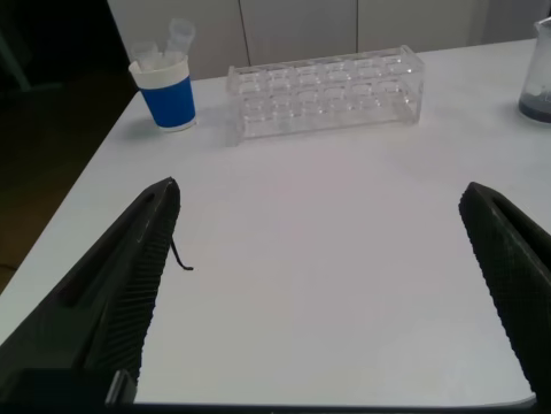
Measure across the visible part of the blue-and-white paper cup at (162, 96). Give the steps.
Physical size ≈ 8.6 cm
Opposite edges: (158, 69), (168, 131)
Size in pixels = √((168 − 158)² + (131 − 69)²) = 63 px
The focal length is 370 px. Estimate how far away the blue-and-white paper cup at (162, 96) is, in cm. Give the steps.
Depth = focal length × physical size / size in pixels = 370 × 8.6 / 63 = 50.5 cm
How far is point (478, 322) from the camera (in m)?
0.262
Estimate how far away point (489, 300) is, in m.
0.272
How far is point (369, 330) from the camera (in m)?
0.266
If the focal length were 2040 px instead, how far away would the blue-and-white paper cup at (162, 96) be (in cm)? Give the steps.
Depth = focal length × physical size / size in pixels = 2040 × 8.6 / 63 = 278.5 cm
